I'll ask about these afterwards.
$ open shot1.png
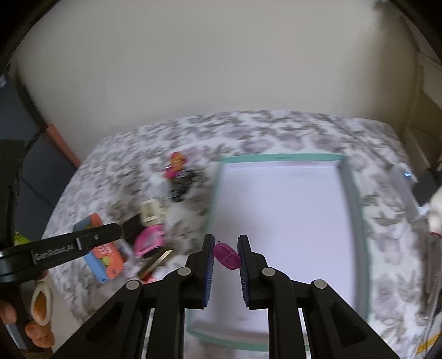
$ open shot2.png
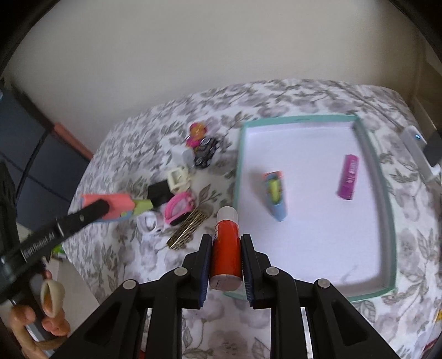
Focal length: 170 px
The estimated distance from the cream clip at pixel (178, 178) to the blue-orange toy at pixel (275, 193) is 19.5 cm.
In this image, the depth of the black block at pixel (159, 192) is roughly 31.1 cm.
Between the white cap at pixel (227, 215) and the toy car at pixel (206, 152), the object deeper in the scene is the toy car.
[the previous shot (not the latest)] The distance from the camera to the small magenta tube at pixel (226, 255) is 10.3 cm.
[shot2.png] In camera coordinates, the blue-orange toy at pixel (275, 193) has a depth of 18.1 cm.
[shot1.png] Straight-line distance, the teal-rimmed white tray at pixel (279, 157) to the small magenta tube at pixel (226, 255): 23.1 cm.
